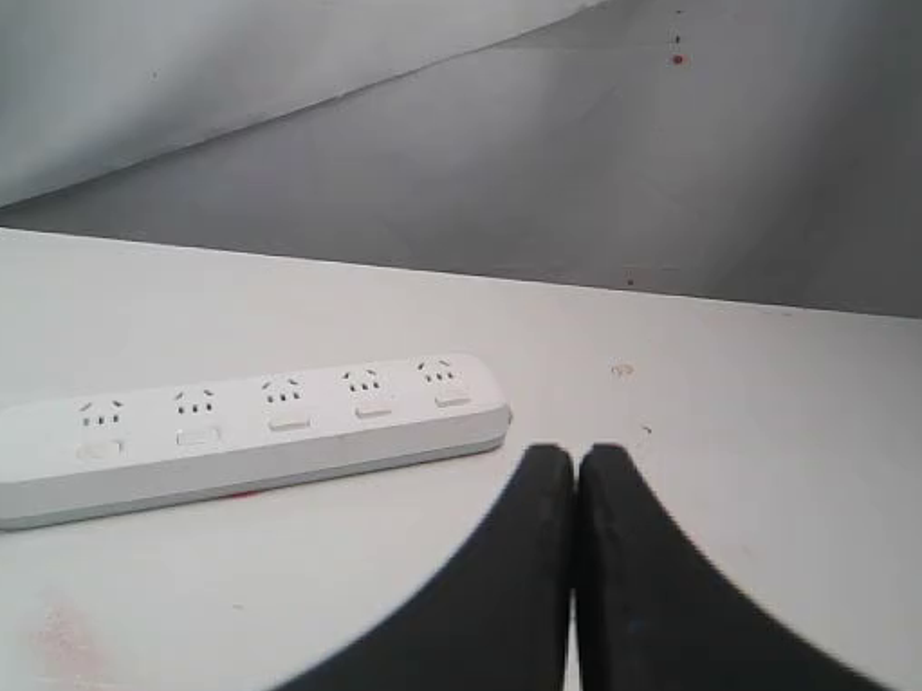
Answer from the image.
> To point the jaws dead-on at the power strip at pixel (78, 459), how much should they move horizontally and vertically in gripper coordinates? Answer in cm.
The alignment correction needed for the power strip at pixel (78, 459) in the end effector's frame is 21.7 centimeters left and 13.2 centimeters down.
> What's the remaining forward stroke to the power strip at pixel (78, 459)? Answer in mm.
Projected onto the approach axis, the distance from the fingertips to the power strip at pixel (78, 459) comes to 256 millimeters.
